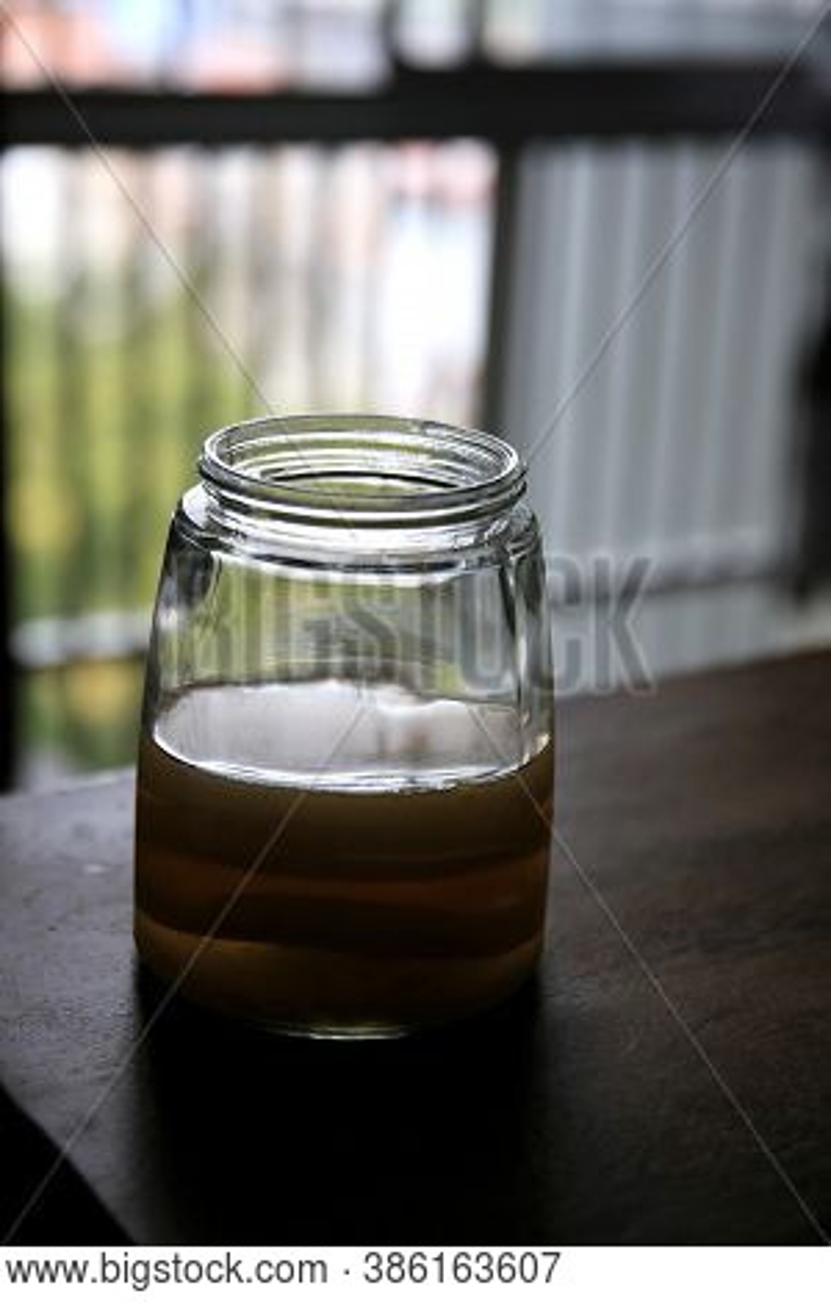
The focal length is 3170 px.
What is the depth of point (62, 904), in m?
1.01
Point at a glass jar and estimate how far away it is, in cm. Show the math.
Position in the image: (347, 727)
Opposite edges: (331, 1031), (364, 416)
Apparent size = √((364 - 331)² + (1031 - 416)²) = 616 px
True size ≈ 18.3 cm
Depth = focal length · true size / apparent size = 3170 · 18.3 / 616 = 94.2 cm
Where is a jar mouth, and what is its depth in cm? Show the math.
Position in the image: (361, 469)
Opposite edges: (200, 464), (524, 477)
Apparent size = √((524 - 200)² + (477 - 464)²) = 324 px
True size ≈ 10.0 cm
Depth = focal length · true size / apparent size = 3170 · 10.0 / 324 = 97.8 cm
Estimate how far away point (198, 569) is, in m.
0.96
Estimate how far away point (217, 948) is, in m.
0.93
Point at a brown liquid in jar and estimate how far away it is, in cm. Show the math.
Position in the image: (342, 857)
Opposite edges: (137, 835), (547, 874)
Apparent size = √((547 - 137)² + (874 - 835)²) = 412 px
True size ≈ 12.0 cm
Depth = focal length · true size / apparent size = 3170 · 12.0 / 412 = 92.3 cm
